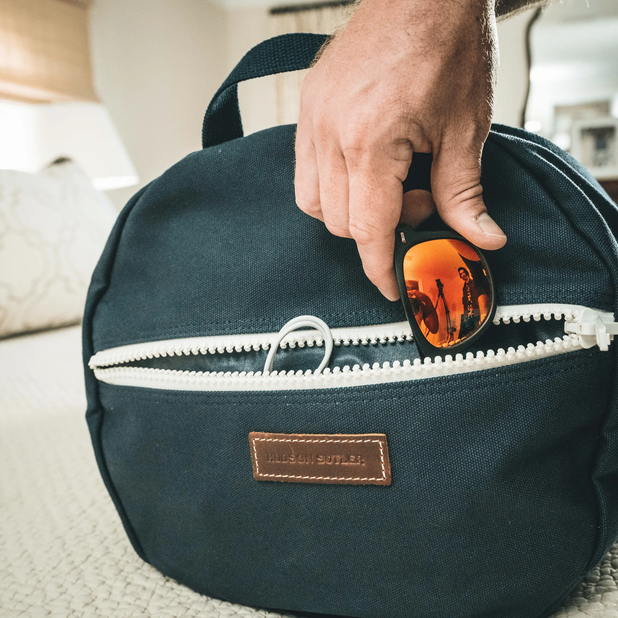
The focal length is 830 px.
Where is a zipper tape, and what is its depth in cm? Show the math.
Position in the image: (314, 337)
Endpoints: (88, 363), (611, 314)
Apparent span = sqrt((611 - 88)^2 + (363 - 314)^2) = 525 px
Real span ≈ 24.1 cm
Depth = focal length * real span / apparent span = 830 * 24.1 / 525 = 38.1 cm
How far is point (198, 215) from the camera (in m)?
0.42
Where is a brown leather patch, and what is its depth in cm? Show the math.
Position in the image: (320, 458)
Endpoints: (251, 455), (390, 462)
Apparent span = sqrt((390 - 251)^2 + (462 - 455)^2) = 139 px
Real span ≈ 6.1 cm
Depth = focal length * real span / apparent span = 830 * 6.1 / 139 = 36.4 cm
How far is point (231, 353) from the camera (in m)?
0.40
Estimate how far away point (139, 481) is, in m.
0.43
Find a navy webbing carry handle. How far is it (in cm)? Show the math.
Position in the image: (272, 65)
Endpoints: (229, 74), (431, 156)
Apparent span = sqrt((431 - 229)^2 + (156 - 74)^2) = 218 px
Real span ≈ 12.0 cm
Depth = focal length * real span / apparent span = 830 * 12.0 / 218 = 45.7 cm
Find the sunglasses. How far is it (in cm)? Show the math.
Position in the image: (443, 290)
Endpoints: (423, 232), (464, 348)
Apparent span = sqrt((464 - 423)^2 + (348 - 232)^2) = 123 px
Real span ≈ 5.2 cm
Depth = focal length * real span / apparent span = 830 * 5.2 / 123 = 35.1 cm
